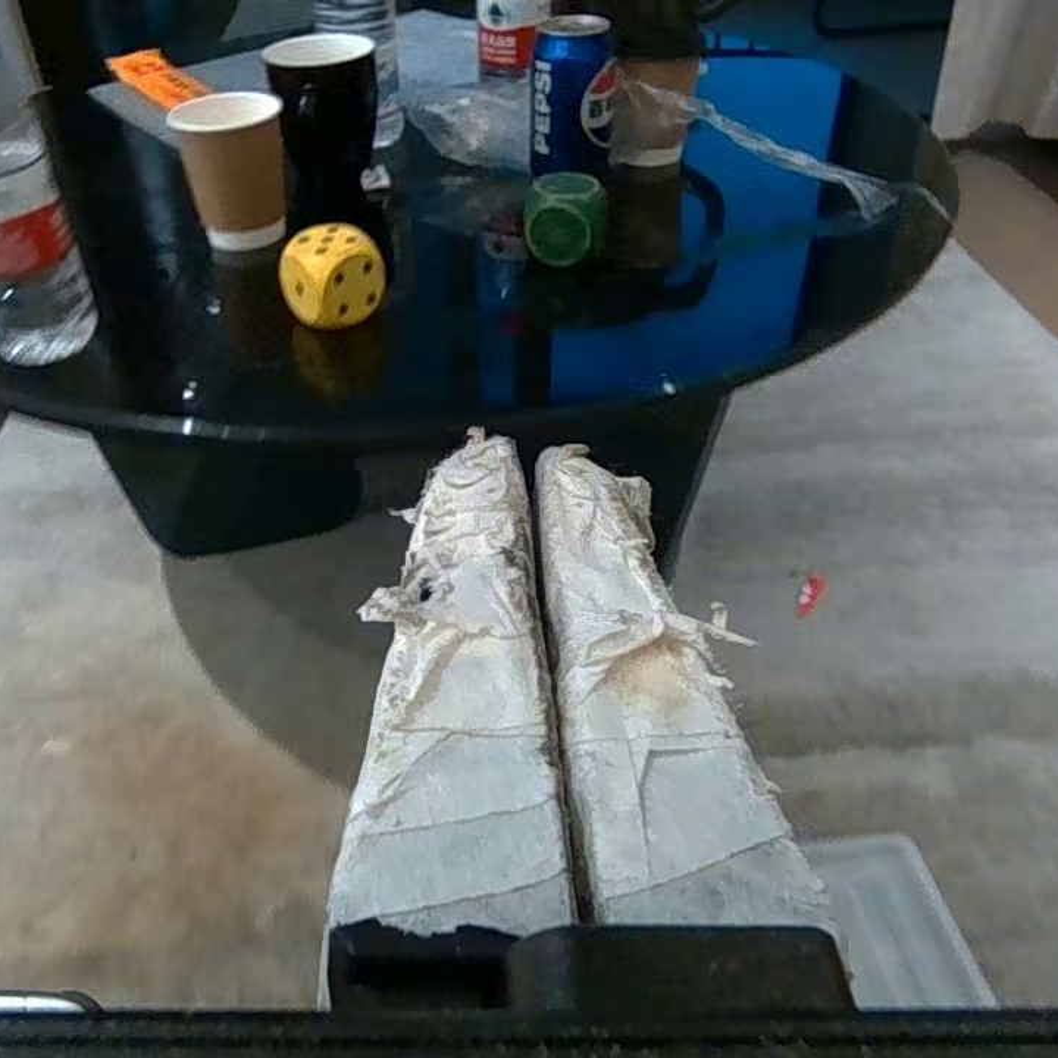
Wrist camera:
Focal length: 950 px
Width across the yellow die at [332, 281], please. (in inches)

~2.6 inches.

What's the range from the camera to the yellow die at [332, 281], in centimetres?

~58.2 centimetres.

